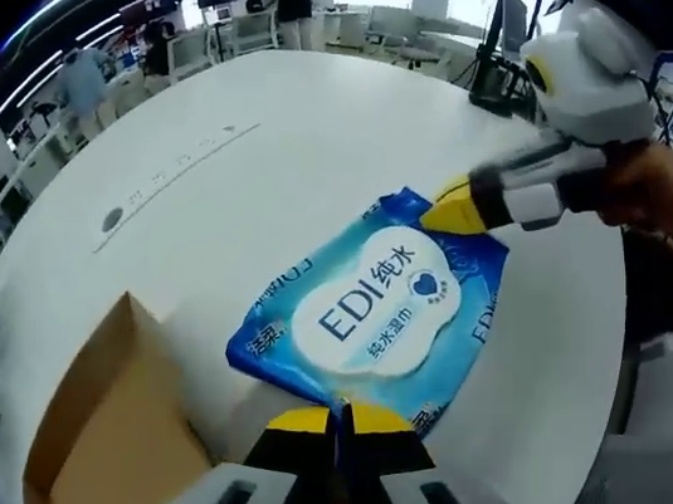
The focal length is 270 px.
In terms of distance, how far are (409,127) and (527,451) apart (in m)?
0.398

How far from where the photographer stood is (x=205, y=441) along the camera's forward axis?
0.428ft

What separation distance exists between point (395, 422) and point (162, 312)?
0.200 m

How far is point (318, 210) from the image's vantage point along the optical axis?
0.244 m

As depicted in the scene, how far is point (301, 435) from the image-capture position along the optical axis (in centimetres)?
7.0

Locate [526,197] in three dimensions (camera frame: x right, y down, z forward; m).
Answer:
(0.099, -0.032, 0.112)

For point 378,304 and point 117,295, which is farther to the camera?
point 117,295

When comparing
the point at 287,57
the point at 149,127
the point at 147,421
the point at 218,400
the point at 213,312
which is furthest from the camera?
the point at 287,57

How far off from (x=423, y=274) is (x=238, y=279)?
14.1 cm

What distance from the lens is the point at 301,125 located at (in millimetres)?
342

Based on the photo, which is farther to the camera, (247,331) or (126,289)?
(126,289)

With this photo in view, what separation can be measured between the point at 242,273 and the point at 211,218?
0.261ft

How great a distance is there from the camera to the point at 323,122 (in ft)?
1.129

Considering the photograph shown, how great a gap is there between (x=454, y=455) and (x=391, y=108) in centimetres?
44.6

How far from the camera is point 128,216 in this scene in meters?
0.257

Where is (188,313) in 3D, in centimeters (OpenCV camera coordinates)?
(-12.1, 4.7, 18.6)

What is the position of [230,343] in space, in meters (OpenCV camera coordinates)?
(-0.057, 0.048, 0.129)

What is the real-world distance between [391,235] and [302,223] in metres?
0.092

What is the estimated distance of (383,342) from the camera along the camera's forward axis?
0.130 metres

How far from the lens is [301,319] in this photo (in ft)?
0.462

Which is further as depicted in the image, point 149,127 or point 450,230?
point 149,127

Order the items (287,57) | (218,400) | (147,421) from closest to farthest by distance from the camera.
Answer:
(147,421) < (218,400) < (287,57)

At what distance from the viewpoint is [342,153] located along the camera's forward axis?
0.296m
